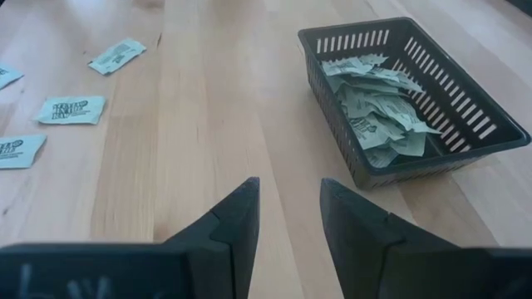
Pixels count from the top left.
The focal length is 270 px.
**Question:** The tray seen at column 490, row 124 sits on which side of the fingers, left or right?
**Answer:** Right.

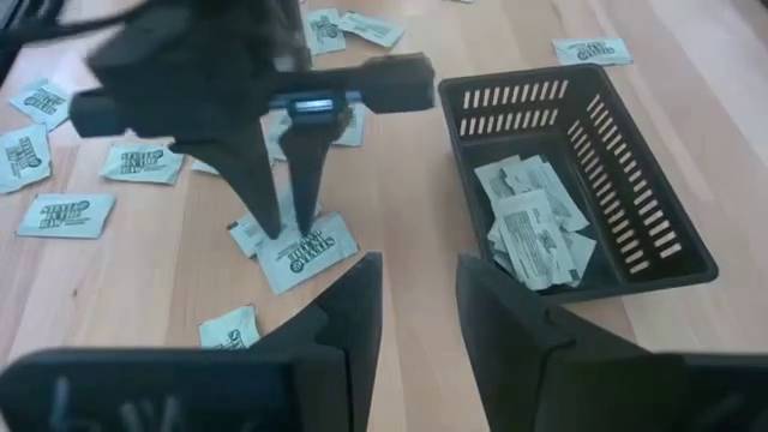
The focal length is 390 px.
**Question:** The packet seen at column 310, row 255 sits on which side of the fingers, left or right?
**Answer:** Left.

